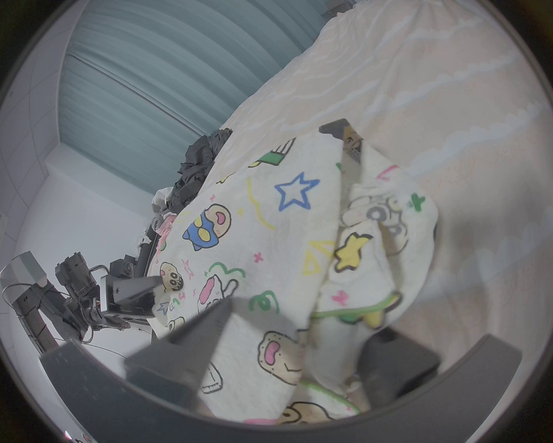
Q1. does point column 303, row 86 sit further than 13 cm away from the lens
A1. yes

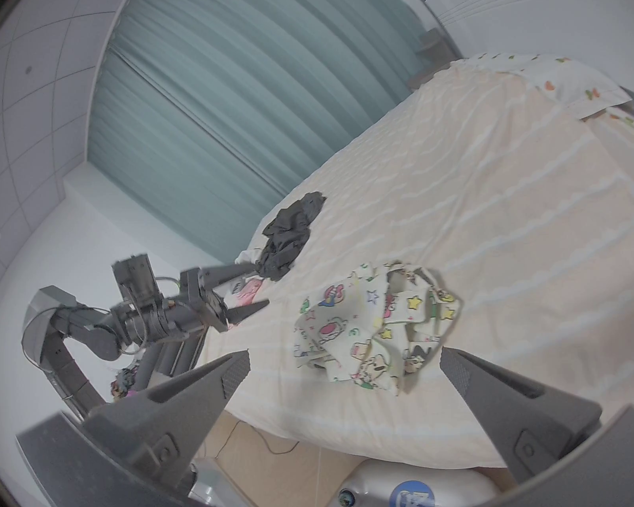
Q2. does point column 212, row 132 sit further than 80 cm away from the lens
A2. yes

